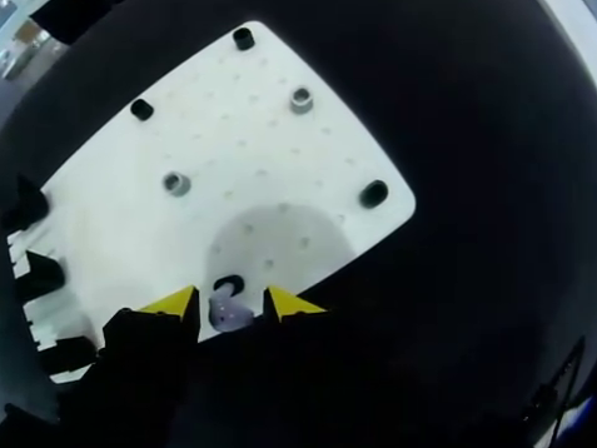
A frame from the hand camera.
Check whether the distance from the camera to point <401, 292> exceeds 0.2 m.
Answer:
No.
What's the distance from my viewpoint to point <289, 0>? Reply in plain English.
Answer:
From where the picture was taken, point <289, 0> is about 0.148 m away.
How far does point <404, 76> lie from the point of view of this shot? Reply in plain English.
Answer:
The camera is separated from point <404, 76> by 0.136 m.
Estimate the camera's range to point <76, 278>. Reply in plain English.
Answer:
In this image, the depth of point <76, 278> is roughly 0.130 m.
